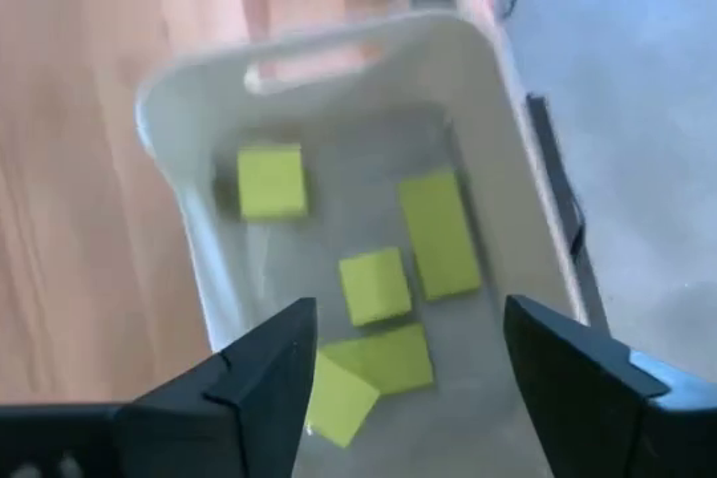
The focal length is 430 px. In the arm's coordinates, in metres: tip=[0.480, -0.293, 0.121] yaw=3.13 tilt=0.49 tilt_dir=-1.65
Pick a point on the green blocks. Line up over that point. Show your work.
Green blocks: pixel (373, 287)
Going straight down, the gripper lands at: (390, 305)
Error right in the image: about -0.008 m
Error up in the image: about 0.009 m
Image right, in the arm's axes = (cos(yaw), sin(yaw)) = (cos(3.13), sin(3.13)) = (-1.000, 0.012)
Image up, in the arm's axes = (-sin(yaw), cos(yaw)) = (-0.012, -1.000)
Move = error right * image right + error up * image up = -0.008 * (-1.000, 0.012) + 0.009 * (-0.012, -1.000) = (0.008, -0.009) m
New position = tip + move = (0.480, -0.293) + (0.008, -0.009) = (0.488, -0.302) m
Length of the move = sqrt(0.008^2 + (-0.009)^2) = 0.012 m
Lined up to begin with (within 0.02 m)? 0.012 < 0.02, so yes
